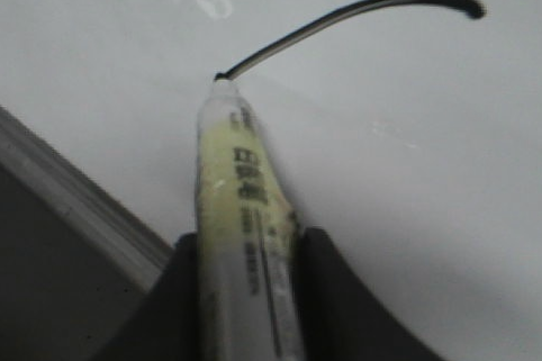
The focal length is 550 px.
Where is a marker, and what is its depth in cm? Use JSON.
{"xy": [253, 353], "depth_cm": 8.2}
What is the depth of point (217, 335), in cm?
8.0
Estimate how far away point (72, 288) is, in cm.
113.8
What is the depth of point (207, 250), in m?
0.102
